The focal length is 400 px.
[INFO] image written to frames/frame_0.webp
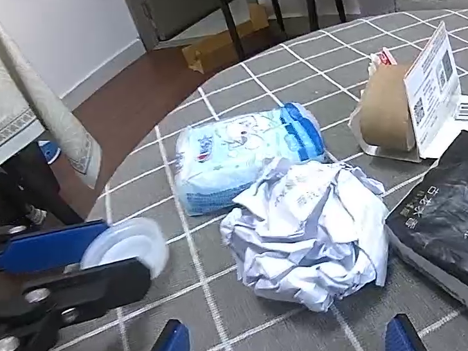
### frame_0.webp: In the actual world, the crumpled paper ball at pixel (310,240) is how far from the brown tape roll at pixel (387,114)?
7.7 cm.

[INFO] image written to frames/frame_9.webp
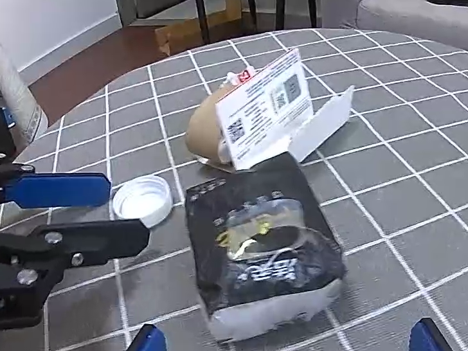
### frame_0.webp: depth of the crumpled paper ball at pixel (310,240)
12.3 cm.

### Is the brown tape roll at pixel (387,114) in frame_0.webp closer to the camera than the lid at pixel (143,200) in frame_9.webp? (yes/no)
Yes.

